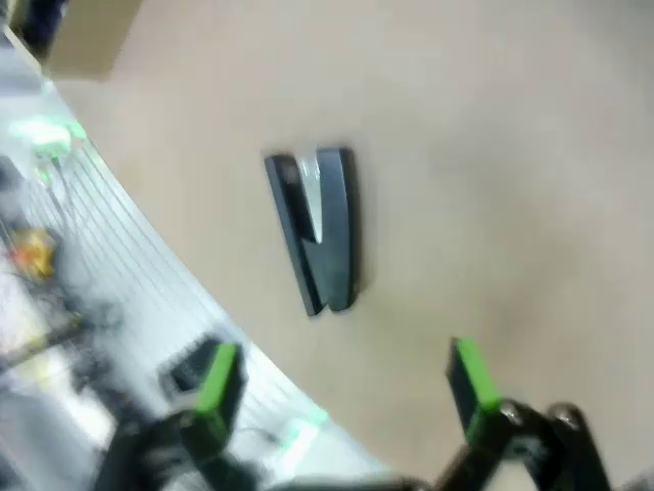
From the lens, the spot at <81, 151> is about 56.0 centimetres away.
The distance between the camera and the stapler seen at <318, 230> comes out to 25.3 centimetres.
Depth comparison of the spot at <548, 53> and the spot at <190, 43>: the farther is the spot at <190, 43>.
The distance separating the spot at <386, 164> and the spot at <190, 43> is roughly 20.8 centimetres.
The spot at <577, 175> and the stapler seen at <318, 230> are 18.2 centimetres apart.
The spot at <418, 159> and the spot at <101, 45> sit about 33.4 centimetres from each other.
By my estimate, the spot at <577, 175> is 19.9 centimetres from the camera.
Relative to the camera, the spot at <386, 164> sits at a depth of 24.6 centimetres.
